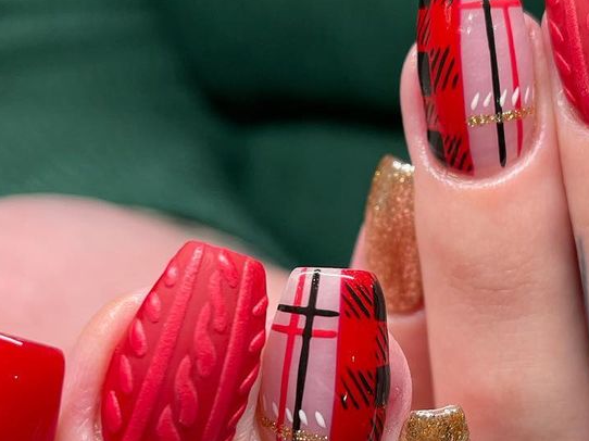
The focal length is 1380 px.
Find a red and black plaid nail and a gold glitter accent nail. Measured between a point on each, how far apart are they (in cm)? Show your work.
Red and black plaid nail: pixel (474, 60), depth ≈ 10.5 cm
Gold glitter accent nail: pixel (393, 235), depth ≈ 11.6 cm
Offset in the image plane ≈ 1.4 cm
Depth offset = 11.6 - 10.5 = 1.1 cm
Total distance = sqrt(offset in the image plane^2 + depth offset^2) = sqrt(1.4^2 + 1.1^2) = 1.8 cm
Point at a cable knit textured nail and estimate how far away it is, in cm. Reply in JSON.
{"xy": [186, 365], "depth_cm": 9.6}
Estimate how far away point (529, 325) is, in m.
0.107
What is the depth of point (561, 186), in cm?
10.6
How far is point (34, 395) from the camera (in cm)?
9.3
